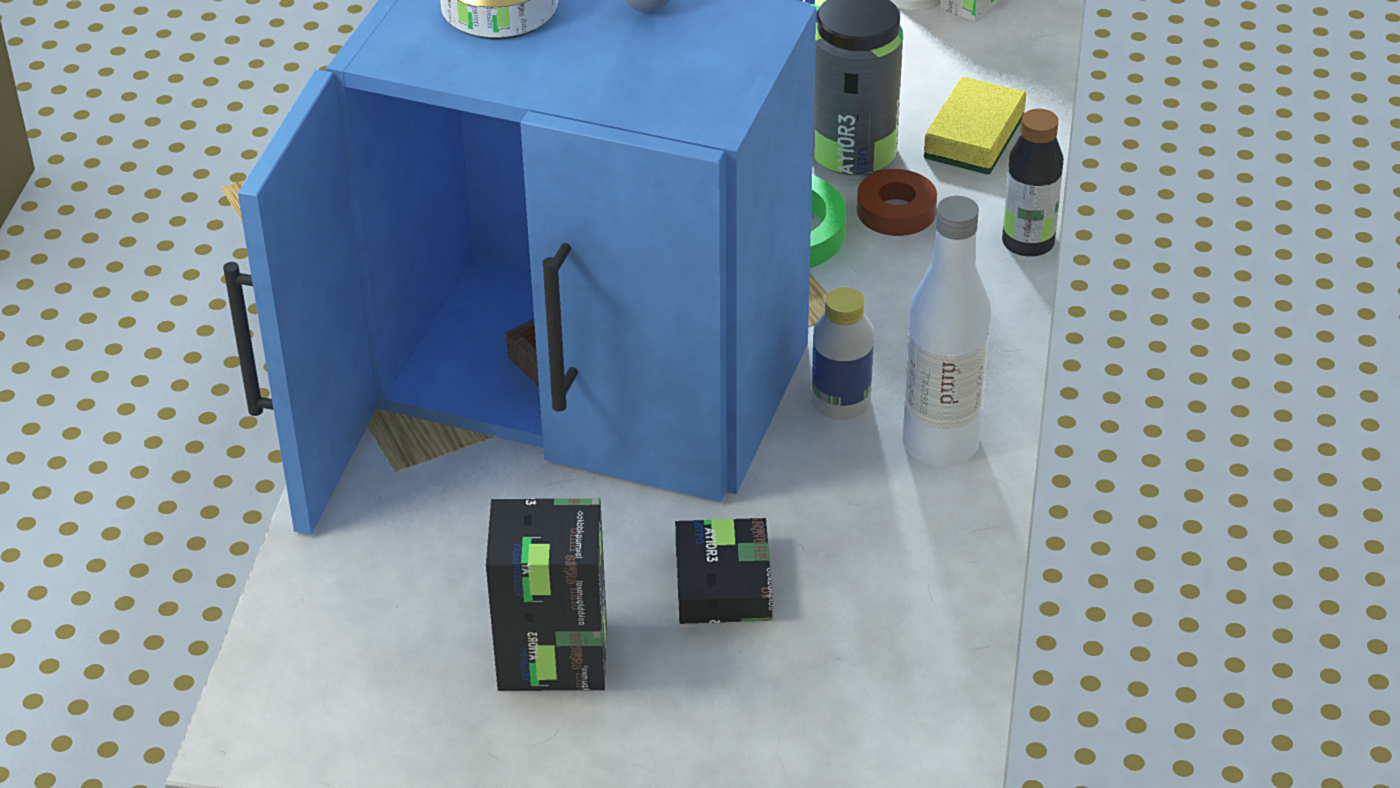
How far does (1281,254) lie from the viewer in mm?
3463

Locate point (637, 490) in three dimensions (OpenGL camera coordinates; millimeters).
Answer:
(-48, -74, -1987)

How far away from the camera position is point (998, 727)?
1.811 meters

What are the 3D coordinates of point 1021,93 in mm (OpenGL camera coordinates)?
(288, 269, -2312)

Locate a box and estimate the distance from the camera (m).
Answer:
(723, 571), 1.886 m

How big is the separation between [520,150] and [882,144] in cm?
35.2

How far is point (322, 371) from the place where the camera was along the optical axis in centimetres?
191.3

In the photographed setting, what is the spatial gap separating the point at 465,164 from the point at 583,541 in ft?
1.503

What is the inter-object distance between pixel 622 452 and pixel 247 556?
120.8 cm

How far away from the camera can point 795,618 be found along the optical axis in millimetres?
1888

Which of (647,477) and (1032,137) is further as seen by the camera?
(1032,137)

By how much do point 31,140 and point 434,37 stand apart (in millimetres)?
1970

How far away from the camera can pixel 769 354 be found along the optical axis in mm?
1985

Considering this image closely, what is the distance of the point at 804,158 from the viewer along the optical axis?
76.91 inches

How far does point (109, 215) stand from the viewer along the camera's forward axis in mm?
3549

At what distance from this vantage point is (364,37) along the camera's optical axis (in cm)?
186.1

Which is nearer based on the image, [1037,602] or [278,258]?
[278,258]

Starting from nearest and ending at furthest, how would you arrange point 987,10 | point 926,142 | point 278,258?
point 278,258, point 926,142, point 987,10
